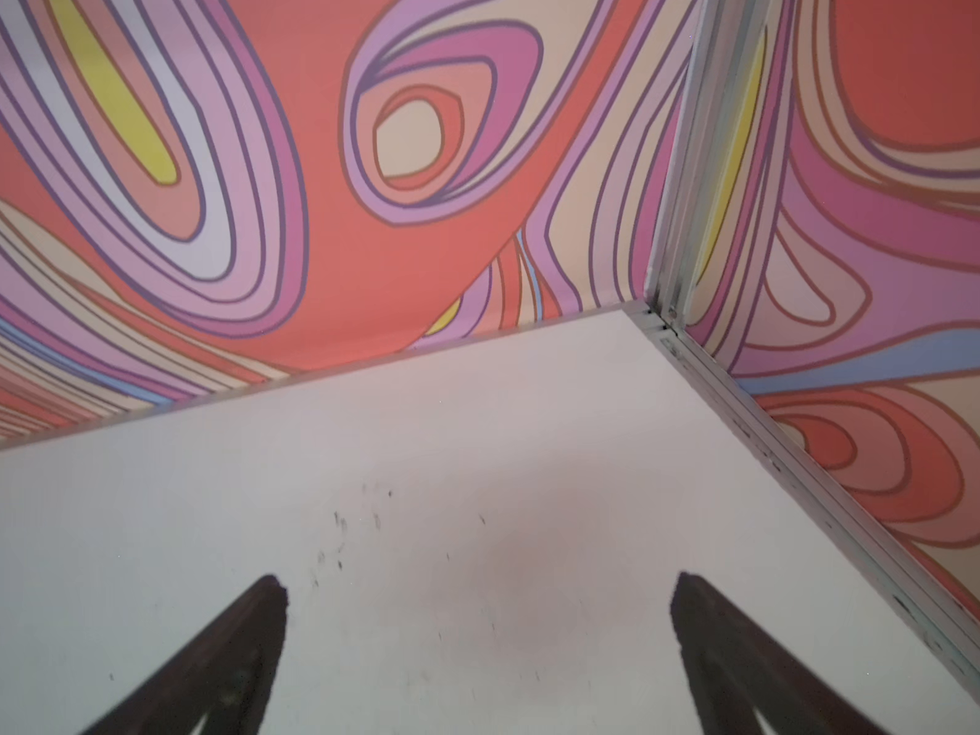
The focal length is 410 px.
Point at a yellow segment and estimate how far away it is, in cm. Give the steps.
Pixel: (450, 314)
Edge pixels: (430, 335), (460, 303)
Apparent span = √((460 - 430)² + (335 - 303)²) = 44 px
Actual span ≈ 4.8 cm
Depth = focal length × actual span / apparent span = 410 × 4.8 / 44 = 44.7 cm
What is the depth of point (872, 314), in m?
0.278
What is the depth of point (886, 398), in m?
0.280
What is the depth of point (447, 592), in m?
0.254
